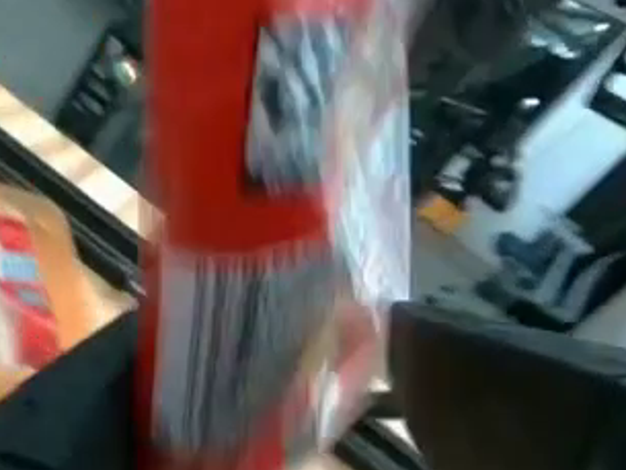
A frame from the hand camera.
Distance of point (x=427, y=390) from the lens (inches)? Answer in a sentence.
Answer: The camera sees point (x=427, y=390) at a depth of 3.6 in.
Estimate the distance between the camera and point (x=150, y=440). In inches, please. Answer in a sentence.
Answer: The estimated depth of point (x=150, y=440) from the camera is 3.2 in.
Distance, point (x=427, y=390) to point (x=150, y=440) (inches)? Answer in a sentence.
Answer: Measured point to point, point (x=427, y=390) and point (x=150, y=440) are 1.4 in apart.
From the camera, how far is point (x=11, y=351) (inches)? Answer in a sentence.
Answer: From the viewpoint of this photo, point (x=11, y=351) is 15.0 in away.
Work out how much farther point (x=97, y=124) lies from the camera than point (x=241, y=296) does. In inches, please. Answer in a sentence.
Answer: With point (x=241, y=296) set to zero depth, point (x=97, y=124) sits at 95.6 in.
How far is point (x=107, y=464) away from point (x=241, y=296) (inches)? Answer in a sentence.
Answer: The direct distance between point (x=107, y=464) and point (x=241, y=296) works out to 1.0 in.
